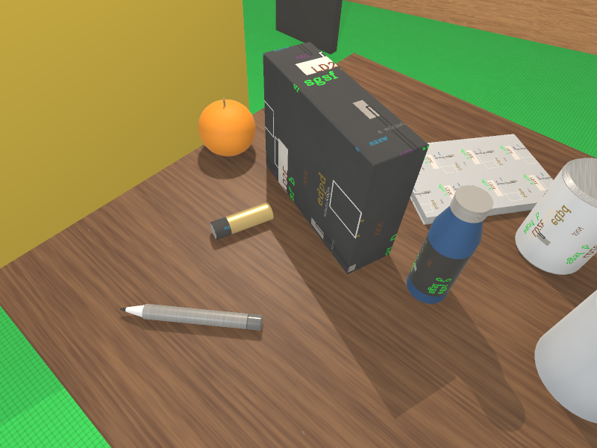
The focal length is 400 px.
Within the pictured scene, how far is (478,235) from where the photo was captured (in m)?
0.340

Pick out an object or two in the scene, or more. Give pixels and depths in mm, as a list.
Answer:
- marker [197,316]: 382 mm
- bottle [449,245]: 344 mm
- battery [241,220]: 452 mm
- can [563,221]: 395 mm

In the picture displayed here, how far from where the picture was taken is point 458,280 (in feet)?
1.427

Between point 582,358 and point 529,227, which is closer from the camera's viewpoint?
point 582,358

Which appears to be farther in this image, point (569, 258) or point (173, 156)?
point (173, 156)

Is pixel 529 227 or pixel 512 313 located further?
pixel 529 227

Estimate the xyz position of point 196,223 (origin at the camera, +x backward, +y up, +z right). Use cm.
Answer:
(-47.1, 0.0, -11.9)

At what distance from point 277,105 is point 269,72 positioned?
3.5cm

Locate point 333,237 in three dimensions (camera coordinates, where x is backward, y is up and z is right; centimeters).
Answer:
(-42.9, -1.4, 3.8)

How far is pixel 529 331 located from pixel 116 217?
463 millimetres

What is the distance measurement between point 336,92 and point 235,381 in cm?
27.8

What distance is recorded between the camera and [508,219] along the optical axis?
1.623 feet

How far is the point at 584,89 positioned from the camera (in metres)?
2.224

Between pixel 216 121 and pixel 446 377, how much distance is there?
0.379 meters

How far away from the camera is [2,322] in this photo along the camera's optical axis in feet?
4.041

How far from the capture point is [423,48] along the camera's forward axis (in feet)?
8.032

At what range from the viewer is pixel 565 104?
2.122 meters

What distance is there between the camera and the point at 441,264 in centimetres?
36.4
